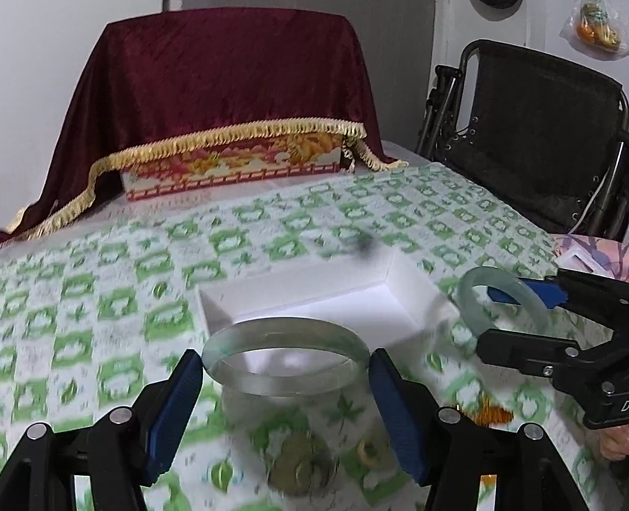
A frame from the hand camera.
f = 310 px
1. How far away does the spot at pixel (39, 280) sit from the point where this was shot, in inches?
10.2
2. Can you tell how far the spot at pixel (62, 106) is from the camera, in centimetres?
46.2
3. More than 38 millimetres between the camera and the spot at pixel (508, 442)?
yes
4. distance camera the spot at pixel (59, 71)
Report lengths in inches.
16.3
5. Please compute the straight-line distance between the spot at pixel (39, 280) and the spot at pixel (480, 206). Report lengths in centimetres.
69.7
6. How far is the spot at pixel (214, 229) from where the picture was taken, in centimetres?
36.9
